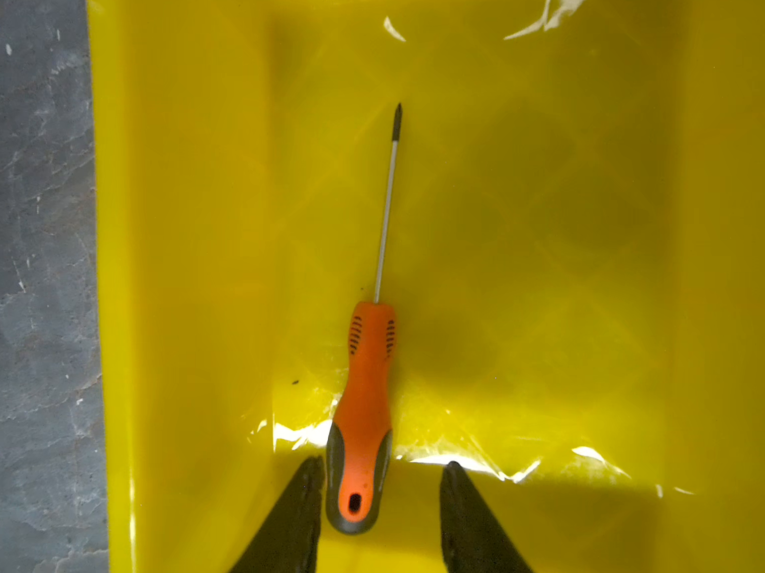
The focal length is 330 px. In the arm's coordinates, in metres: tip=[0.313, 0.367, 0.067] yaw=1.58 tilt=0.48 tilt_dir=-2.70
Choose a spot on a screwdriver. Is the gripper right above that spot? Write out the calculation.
Screwdriver: pixel (366, 388)
Going straight down, the gripper lands at: (406, 404)
Offset right in the image ≈ -0.012 m
Offset up in the image ≈ 0.012 m
Image right, in the arm's axes = (cos(yaw), sin(yaw)) = (cos(1.58), sin(1.58)) = (-0.009, 1.000)
Image up, in the arm's axes = (-sin(yaw), cos(yaw)) = (-1.000, -0.009)
Move = offset right × image right + offset up × image up = -0.012 × (-0.009, 1.000) + 0.012 × (-1.000, -0.009) = (-0.012, -0.012) m
Target = tip + move = (0.313, 0.367) + (-0.012, -0.012) = (0.301, 0.355) m
Length of the move = √((-0.012)² + (-0.012)²) = 0.017 m
Lined up (within 0.02 m)? 0.017 < 0.02, so yes
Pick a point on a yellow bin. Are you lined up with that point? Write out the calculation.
Yellow bin: pixel (183, 244)
Going straight down, the gripper lands at: (406, 404)
Offset right in the image ≈ -0.055 m
Offset up in the image ≈ 0.060 m
Image right, in the arm's axes = (cos(yaw), sin(yaw)) = (cos(1.58), sin(1.58)) = (-0.009, 1.000)
Image up, in the arm's axes = (-sin(yaw), cos(yaw)) = (-1.000, -0.009)
Move = offset right × image right + offset up × image up = -0.055 × (-0.009, 1.000) + 0.060 × (-1.000, -0.009) = (-0.060, -0.056) m
Target = tip + move = (0.313, 0.367) + (-0.060, -0.056) = (0.253, 0.311) m
Length of the move = √((-0.060)² + (-0.056)²) = 0.082 m
Lined up (within 0.02 m)? 0.082 ≥ 0.02, so no
